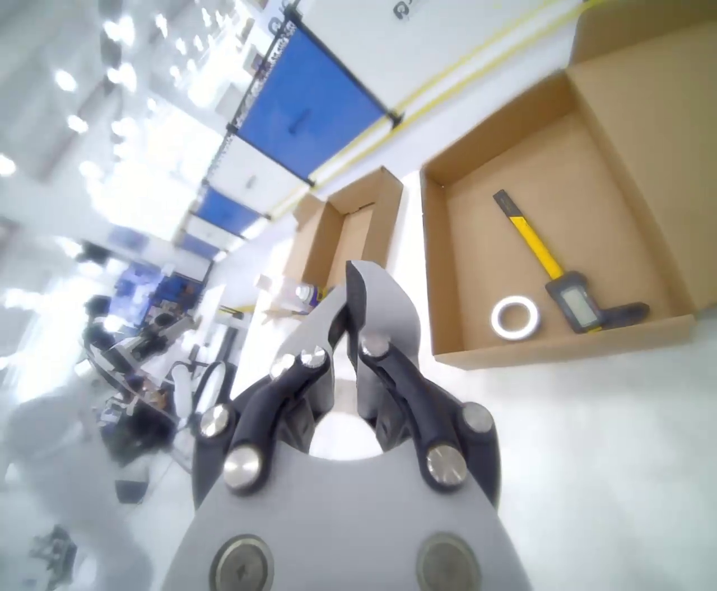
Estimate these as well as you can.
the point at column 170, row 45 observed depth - 2.4 meters
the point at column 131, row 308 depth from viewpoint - 4.2 meters
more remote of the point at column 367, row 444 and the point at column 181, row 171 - the point at column 181, row 171
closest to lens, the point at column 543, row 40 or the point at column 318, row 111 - the point at column 543, row 40
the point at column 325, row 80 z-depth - 2.3 meters
